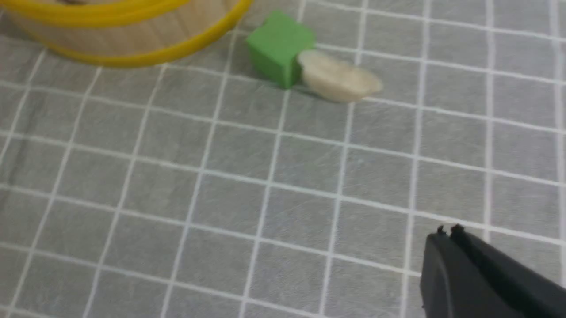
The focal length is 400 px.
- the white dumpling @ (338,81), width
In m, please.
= 0.030
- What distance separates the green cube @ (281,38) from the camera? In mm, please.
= 275
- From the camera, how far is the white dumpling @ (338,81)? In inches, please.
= 10.9
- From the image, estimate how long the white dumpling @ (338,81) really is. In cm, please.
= 5.2
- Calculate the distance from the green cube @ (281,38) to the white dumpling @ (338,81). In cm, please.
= 4.9
